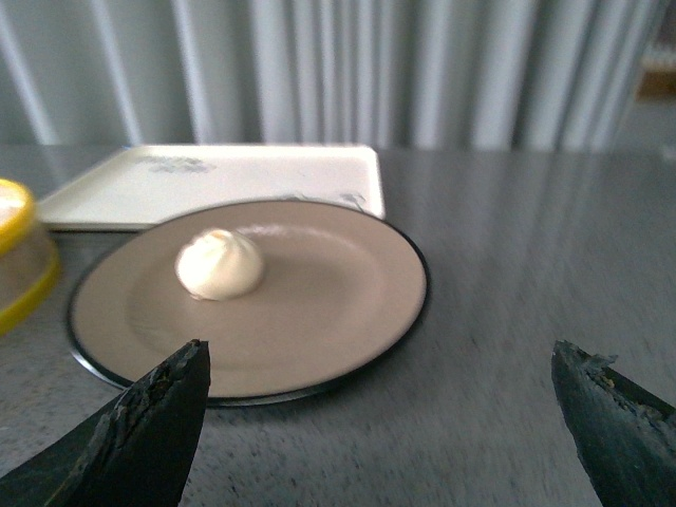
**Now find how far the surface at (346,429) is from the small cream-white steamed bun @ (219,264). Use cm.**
roughly 12.9 centimetres

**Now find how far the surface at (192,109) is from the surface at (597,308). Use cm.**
roughly 63.9 centimetres

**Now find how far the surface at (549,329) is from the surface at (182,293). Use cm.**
roughly 26.1 centimetres

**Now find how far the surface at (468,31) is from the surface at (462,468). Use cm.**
roughly 60.9 centimetres

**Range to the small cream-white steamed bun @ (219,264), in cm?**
roughly 27.4 centimetres

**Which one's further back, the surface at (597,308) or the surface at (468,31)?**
the surface at (468,31)

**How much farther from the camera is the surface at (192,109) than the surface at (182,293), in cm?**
roughly 39.8 centimetres

